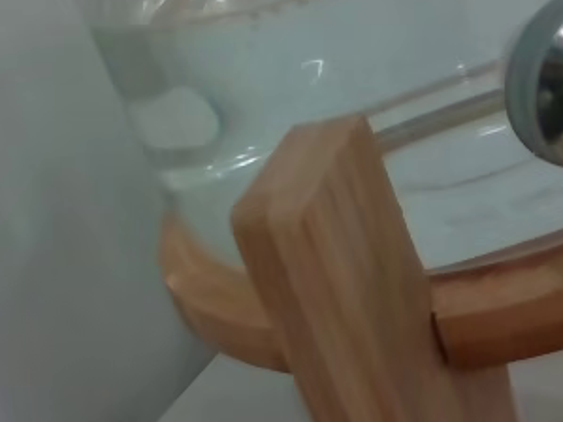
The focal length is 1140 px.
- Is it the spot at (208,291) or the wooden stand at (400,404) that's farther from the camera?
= spot at (208,291)
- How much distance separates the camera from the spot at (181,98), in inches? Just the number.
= 9.1
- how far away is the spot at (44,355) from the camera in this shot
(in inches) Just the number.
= 14.8
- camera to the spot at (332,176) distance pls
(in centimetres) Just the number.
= 18.6
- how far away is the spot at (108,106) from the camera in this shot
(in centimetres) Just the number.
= 40.1
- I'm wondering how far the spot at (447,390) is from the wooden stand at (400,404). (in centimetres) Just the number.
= 1.8
